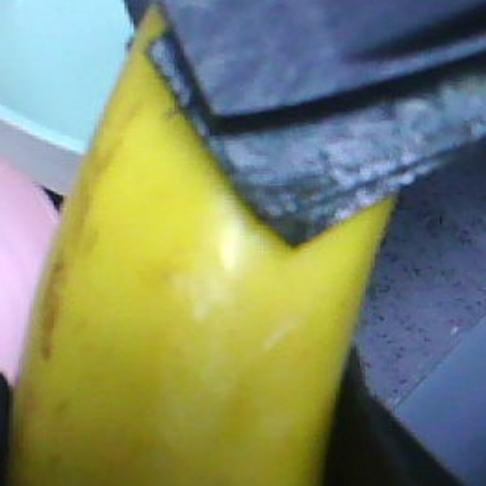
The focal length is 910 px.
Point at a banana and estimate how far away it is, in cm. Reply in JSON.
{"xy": [186, 353], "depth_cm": 9.9}
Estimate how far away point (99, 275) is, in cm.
10.2
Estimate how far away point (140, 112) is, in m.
0.10
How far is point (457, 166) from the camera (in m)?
0.32
